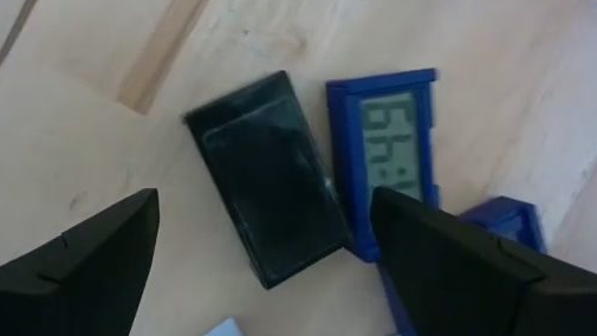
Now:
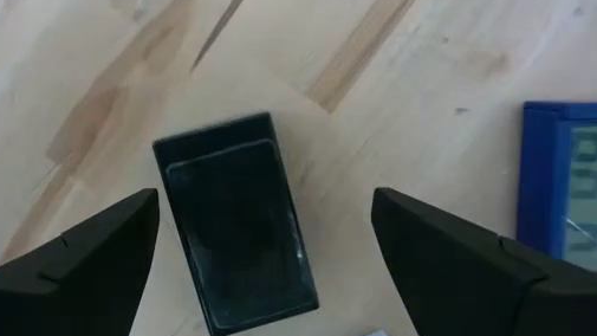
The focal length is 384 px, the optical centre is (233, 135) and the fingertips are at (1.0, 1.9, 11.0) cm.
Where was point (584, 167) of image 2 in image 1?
[379, 134]
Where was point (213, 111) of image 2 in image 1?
[21, 129]
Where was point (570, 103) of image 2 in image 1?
[363, 78]
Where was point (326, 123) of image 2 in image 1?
[142, 126]
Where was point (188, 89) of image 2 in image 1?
out of view
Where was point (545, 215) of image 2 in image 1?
[351, 183]
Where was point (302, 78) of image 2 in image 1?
[110, 84]
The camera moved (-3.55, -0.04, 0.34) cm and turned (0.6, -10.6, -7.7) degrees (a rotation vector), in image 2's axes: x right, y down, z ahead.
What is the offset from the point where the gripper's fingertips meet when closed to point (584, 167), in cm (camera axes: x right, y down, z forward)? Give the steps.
In image 1: (379, 134)
Lens distortion: small
Corrected for the turn = (379, 134) rotated by (-0.6, 10.6, 7.7) degrees = (466, 165)
Parallax in x = 466 - 584 = -118 px
Pixels from centre = 466 - 233 = 233 px
Depth = (focal length × move right - pixels from centre × move ahead) / parallax = (384 × (-3.55) - 233 × 0.34) / (-118) = (-1363.2 - 79.22) / (-118) = -1442.42 / (-118) = 12.2 cm
Right of the camera = (x - centre x) × depth / focal length = (584 - 233) × 12.2 / 384 = 11.2 cm
Down from the camera = (y - centre y) × depth / focal length = (167 - 135) × 12.2 / 384 = 1.0 cm
Offset = (right, down, depth) - fingertips = (11.2, 1.0, 12.2) - (1.0, 1.9, 11.0) = (10.2, -0.9, 1.2) cm
Between the fingers? no
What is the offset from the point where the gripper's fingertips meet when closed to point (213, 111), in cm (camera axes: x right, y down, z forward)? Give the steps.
In image 1: (21, 129)
Lens distortion: small
Corrected for the turn = (21, 129) rotated by (-0.6, 10.6, 7.7) degrees = (108, 112)
Parallax in x = 108 - 213 = -105 px
Pixels from centre = 108 - 233 = -125 px
Depth = (focal length × move right - pixels from centre × move ahead) / parallax = (384 × (-3.55) - (-125) × 0.34) / (-105) = (-1363.2 - (-42.5)) / (-105) = -1320.7 / (-105) = 12.6 cm
Right of the camera = (x - centre x) × depth / focal length = (213 - 233) × 12.6 / 384 = -0.7 cm
Down from the camera = (y - centre y) × depth / focal length = (111 - 135) × 12.6 / 384 = -0.8 cm
Offset = (right, down, depth) - fingertips = (-0.7, -0.8, 12.6) - (1.0, 1.9, 11.0) = (-1.7, -2.7, 1.6) cm
Between the fingers? no
